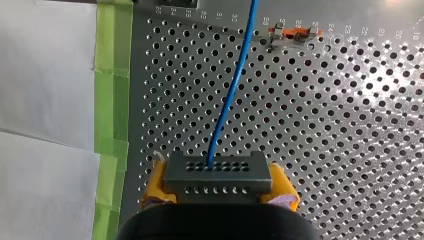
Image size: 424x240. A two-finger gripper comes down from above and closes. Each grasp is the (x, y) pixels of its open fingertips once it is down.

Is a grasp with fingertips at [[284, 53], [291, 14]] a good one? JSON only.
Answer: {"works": true}

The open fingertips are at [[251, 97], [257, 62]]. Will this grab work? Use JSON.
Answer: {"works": false, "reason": "misses"}

